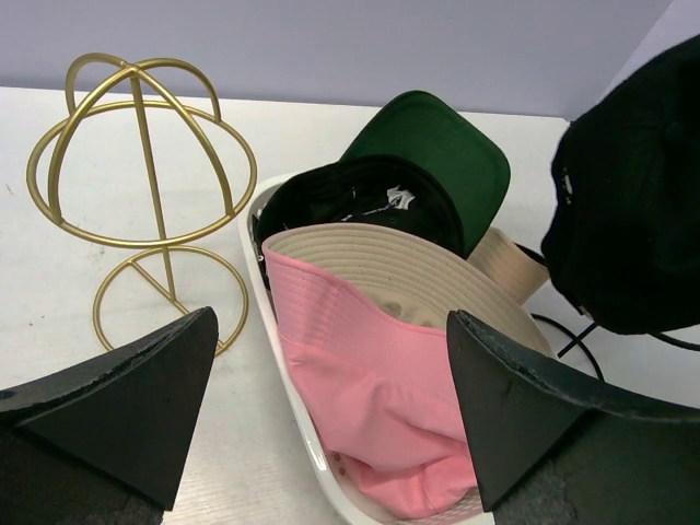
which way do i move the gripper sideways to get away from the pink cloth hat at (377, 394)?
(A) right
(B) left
B
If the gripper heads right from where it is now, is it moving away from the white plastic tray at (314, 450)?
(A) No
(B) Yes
B
